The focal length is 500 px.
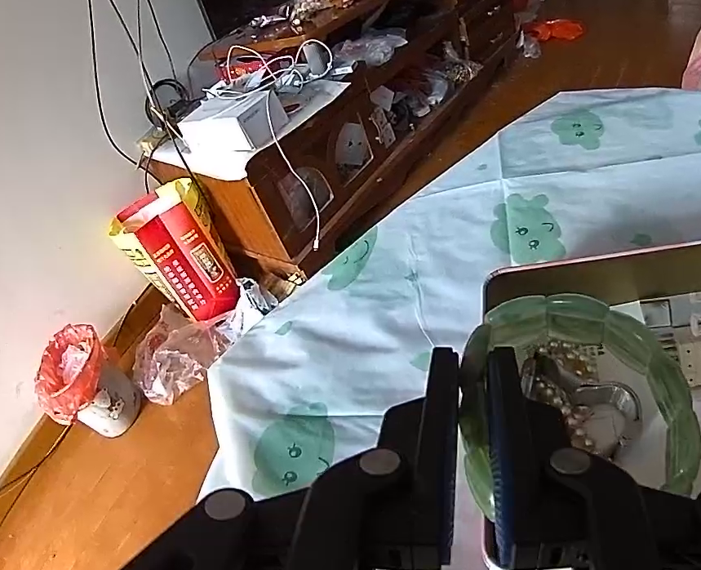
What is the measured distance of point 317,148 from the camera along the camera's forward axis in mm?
1173

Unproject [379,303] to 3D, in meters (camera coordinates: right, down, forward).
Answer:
(0.017, 0.011, 0.311)

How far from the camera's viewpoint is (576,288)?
246 mm

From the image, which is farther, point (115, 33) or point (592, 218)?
point (115, 33)

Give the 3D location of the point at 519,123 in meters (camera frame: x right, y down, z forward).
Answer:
(0.144, -0.141, 0.404)

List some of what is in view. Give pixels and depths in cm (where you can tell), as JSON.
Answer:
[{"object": "red box", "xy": [176, 250], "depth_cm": 120.8}, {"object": "cluttered wooden TV cabinet", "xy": [373, 86], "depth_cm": 130.5}, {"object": "small bin", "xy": [86, 380], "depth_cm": 105.0}, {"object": "green segmented bangle", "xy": [658, 356]}]

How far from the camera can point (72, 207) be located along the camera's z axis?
1187 mm

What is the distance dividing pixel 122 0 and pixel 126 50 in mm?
138

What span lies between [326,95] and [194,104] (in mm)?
420

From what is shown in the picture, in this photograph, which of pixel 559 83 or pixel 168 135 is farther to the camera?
pixel 559 83

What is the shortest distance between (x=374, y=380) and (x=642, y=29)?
7.915ft

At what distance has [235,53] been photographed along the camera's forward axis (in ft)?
4.113

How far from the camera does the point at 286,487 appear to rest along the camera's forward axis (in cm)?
23.9

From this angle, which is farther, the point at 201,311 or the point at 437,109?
the point at 437,109

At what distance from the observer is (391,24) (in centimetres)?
147.3

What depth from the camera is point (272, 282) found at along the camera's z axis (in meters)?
1.330

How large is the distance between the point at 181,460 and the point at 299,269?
549 millimetres

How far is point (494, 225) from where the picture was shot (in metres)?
0.326
